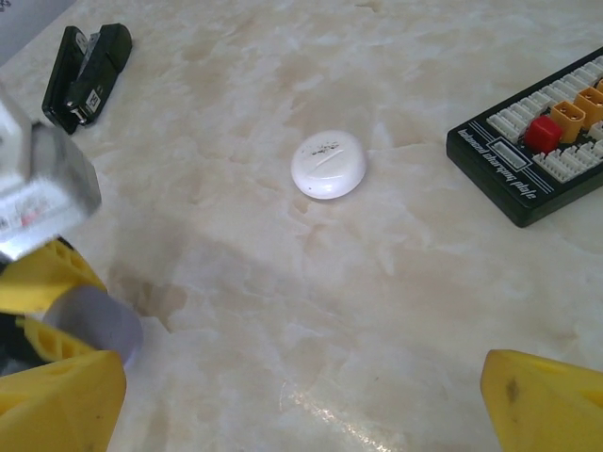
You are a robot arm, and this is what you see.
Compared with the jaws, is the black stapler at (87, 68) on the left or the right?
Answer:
That's left.
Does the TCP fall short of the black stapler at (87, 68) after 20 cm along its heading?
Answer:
Yes
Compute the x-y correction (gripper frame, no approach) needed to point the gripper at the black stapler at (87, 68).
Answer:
Move 22.3 cm to the left and 5.8 cm up.
